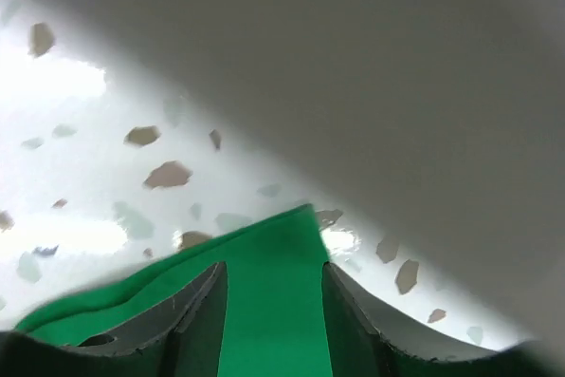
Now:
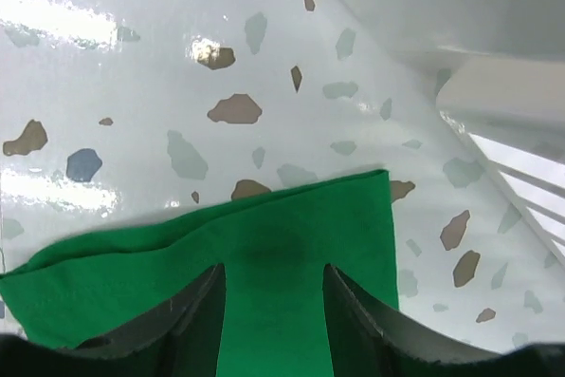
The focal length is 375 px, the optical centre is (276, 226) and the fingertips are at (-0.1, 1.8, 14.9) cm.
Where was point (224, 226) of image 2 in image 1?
[175, 276]
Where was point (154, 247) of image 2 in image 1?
[116, 303]
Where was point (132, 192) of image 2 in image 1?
[92, 257]
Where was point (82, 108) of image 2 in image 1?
[38, 196]
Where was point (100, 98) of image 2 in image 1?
[50, 185]
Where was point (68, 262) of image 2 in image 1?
[47, 326]
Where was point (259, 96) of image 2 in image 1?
[186, 160]
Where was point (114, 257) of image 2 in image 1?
[84, 316]
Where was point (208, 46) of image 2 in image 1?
[134, 128]
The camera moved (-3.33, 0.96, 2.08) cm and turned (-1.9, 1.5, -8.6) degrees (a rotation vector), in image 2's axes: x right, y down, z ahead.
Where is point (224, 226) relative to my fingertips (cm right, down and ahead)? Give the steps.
In image 1: (175, 276)
Lens distortion: small
With the camera's turn undone = (175, 276) rotated by (1.9, -1.5, 8.6) degrees = (159, 247)
Parallax in x = 159 - 224 = -65 px
Pixels from centre = 159 - 276 = -117 px
Depth = (focal length · move right - pixels from centre · move ahead) / parallax = (375 · (-3.33) - (-117) · 2.08) / (-65) = (-1248.75 - (-243.36)) / (-65) = -1005.39 / (-65) = 15.5 cm
Right of the camera = (x - centre x) · depth / focal length = (224 - 276) · 15.5 / 375 = -2.1 cm
Down from the camera = (y - centre y) · depth / focal length = (226 - 226) · 15.5 / 375 = 0.0 cm
From the fingertips = (right, down, depth) - fingertips = (-2.1, 0.0, 15.5) - (-0.1, 1.8, 14.9) = (-2.0, -1.8, 0.6) cm
Between the fingers? no
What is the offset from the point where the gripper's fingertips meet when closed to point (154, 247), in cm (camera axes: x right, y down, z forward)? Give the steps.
In image 1: (116, 303)
Lens distortion: small
With the camera's turn undone = (116, 303) rotated by (1.9, -1.5, 8.6) degrees = (96, 265)
Parallax in x = 96 - 154 = -58 px
Pixels from centre = 96 - 276 = -180 px
Depth = (focal length · move right - pixels from centre · move ahead) / parallax = (375 · (-3.33) - (-180) · 2.08) / (-58) = (-1248.75 - (-374.4)) / (-58) = -874.35 / (-58) = 15.1 cm
Right of the camera = (x - centre x) · depth / focal length = (154 - 276) · 15.1 / 375 = -4.9 cm
Down from the camera = (y - centre y) · depth / focal length = (247 - 226) · 15.1 / 375 = 0.8 cm
From the fingertips = (right, down, depth) - fingertips = (-4.9, 0.8, 15.1) - (-0.1, 1.8, 14.9) = (-4.8, -1.0, 0.2) cm
Between the fingers? maybe
